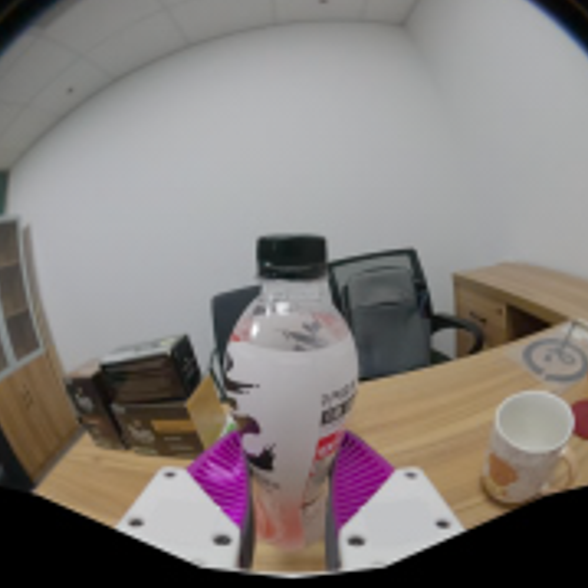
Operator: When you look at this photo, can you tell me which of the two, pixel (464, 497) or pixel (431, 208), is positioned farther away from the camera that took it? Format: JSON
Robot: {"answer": "pixel (431, 208)"}
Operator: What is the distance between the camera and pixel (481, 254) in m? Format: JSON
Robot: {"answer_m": 1.50}
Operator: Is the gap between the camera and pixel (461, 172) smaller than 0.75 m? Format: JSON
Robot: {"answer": false}
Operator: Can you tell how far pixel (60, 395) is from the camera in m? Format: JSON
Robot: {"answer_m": 1.68}
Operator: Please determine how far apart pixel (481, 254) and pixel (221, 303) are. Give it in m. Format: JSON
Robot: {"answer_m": 1.54}
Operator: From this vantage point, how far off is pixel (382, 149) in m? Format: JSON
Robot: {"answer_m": 1.42}
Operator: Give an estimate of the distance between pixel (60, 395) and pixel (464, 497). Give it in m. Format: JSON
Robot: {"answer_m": 2.69}
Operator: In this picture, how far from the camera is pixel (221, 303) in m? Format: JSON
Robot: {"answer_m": 1.33}
